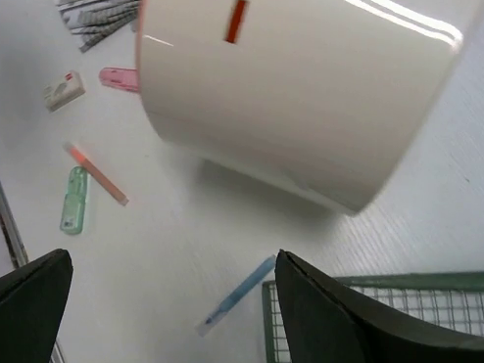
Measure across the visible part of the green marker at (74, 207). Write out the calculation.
Physical span ≈ 8.6 cm
Opposite edges: (70, 234), (81, 167)
Span in pixels = √((81 − 70)² + (234 − 167)²) = 68 px
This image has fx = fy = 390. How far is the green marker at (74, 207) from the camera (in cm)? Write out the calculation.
Distance from the camera = focal length × physical span ÷ span in pixels = 390 × 8.6 ÷ 68 = 49.3 cm
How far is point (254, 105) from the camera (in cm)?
21.8
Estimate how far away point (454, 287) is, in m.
0.36
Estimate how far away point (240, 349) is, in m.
0.41
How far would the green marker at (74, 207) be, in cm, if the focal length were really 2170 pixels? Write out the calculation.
Distance from the camera = focal length × physical span ÷ span in pixels = 2170 × 8.6 ÷ 68 = 274.4 cm
